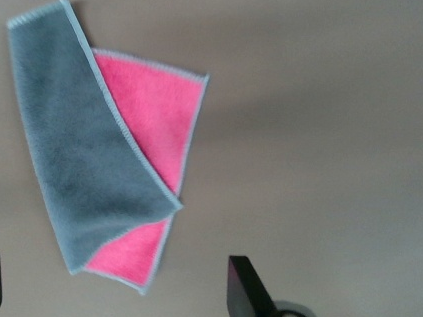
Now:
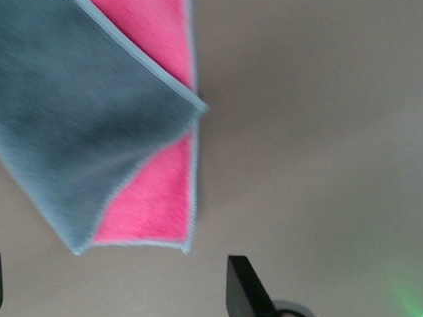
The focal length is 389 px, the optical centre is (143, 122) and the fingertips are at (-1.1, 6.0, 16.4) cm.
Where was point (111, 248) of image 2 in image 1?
[94, 276]
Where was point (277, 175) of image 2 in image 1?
[217, 260]
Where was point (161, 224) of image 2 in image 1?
[131, 270]
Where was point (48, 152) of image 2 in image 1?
[75, 210]
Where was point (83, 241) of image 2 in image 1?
[78, 266]
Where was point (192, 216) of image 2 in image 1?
[152, 272]
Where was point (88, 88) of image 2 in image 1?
[111, 177]
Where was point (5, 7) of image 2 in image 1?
[78, 123]
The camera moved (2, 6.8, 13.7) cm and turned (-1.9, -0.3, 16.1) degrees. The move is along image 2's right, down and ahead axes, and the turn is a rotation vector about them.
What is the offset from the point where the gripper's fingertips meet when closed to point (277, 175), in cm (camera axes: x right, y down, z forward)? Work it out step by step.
Match in image 1: (217, 260)
Lens distortion: small
With the camera's turn undone = (217, 260) rotated by (1.9, 0.3, -16.1) degrees = (252, 220)
Shift in y = 220 - 175 = 45 px
Pixels from centre = 220 - 122 = 98 px
Depth = (focal length * move down - pixels from centre * move ahead) / shift = (389 * 6.8 - 98 * 13.7) / 45 = (2645.2 - 1342.6) / 45 = 1302.6 / 45 = 28.9 cm
Right of the camera = (x - centre x) * depth / focal length = (277 - 143) * 28.9 / 389 = 10.0 cm
Down from the camera = (y - centre y) * depth / focal length = (175 - 122) * 28.9 / 389 = 3.9 cm
Offset = (right, down, depth) - fingertips = (10.0, 3.9, 28.9) - (-1.1, 6.0, 16.4) = (11.1, -2.1, 12.5) cm
Between the fingers? no
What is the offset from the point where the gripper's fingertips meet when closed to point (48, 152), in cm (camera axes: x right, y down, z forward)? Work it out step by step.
Match in image 1: (75, 210)
Lens distortion: small
With the camera's turn undone = (75, 210) rotated by (1.9, 0.3, -16.1) degrees = (103, 212)
Shift in y = 212 - 152 = 60 px
Pixels from centre = 212 - 122 = 90 px
Depth = (focal length * move down - pixels from centre * move ahead) / shift = (389 * 6.8 - 90 * 13.7) / 60 = (2645.2 - 1233) / 60 = 1412.2 / 60 = 23.5 cm
Right of the camera = (x - centre x) * depth / focal length = (48 - 143) * 23.5 / 389 = -5.7 cm
Down from the camera = (y - centre y) * depth / focal length = (152 - 122) * 23.5 / 389 = 1.8 cm
Offset = (right, down, depth) - fingertips = (-5.7, 1.8, 23.5) - (-1.1, 6.0, 16.4) = (-4.6, -4.2, 7.1) cm
Between the fingers? no
